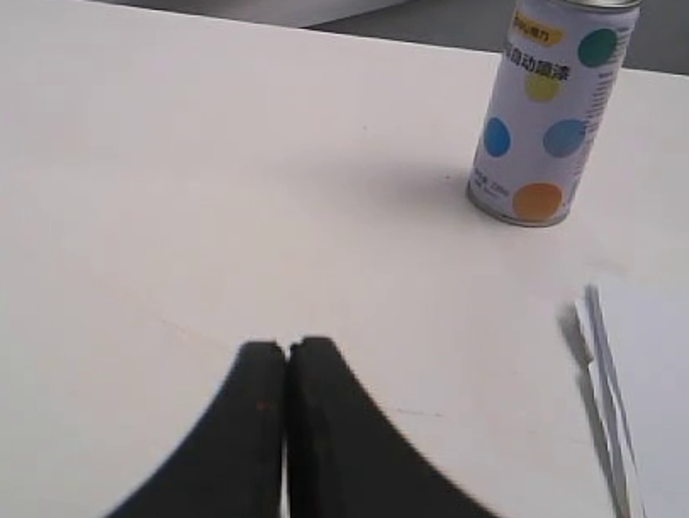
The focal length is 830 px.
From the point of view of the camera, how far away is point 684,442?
361mm

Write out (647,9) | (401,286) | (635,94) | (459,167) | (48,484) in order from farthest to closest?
(647,9), (635,94), (459,167), (401,286), (48,484)

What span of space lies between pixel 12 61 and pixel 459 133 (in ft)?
1.034

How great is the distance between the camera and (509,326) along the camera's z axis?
0.409 metres

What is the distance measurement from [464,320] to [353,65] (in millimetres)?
292

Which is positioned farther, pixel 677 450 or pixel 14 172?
pixel 14 172

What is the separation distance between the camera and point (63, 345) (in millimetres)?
359

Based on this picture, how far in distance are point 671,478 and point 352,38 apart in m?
0.443

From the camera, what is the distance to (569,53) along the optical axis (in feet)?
1.386

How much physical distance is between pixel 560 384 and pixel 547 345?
25 millimetres

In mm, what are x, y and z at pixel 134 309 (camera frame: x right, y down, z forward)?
(-97, 24, 382)

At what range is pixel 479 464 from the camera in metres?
0.340

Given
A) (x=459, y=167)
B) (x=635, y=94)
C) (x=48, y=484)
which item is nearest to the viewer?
(x=48, y=484)

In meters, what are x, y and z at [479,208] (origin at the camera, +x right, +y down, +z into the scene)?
(0.078, -0.030, 0.492)

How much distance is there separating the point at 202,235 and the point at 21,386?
0.131m

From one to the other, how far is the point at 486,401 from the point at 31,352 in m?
0.195

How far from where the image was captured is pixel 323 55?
0.644 m

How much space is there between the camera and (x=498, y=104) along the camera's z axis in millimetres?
463

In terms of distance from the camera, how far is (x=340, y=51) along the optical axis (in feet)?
2.144

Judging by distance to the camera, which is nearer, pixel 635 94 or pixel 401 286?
pixel 401 286

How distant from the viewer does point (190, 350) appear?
36.6cm

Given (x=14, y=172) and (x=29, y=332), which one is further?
(x=14, y=172)

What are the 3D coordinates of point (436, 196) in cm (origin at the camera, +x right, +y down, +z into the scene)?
(5.4, -3.7, 49.7)
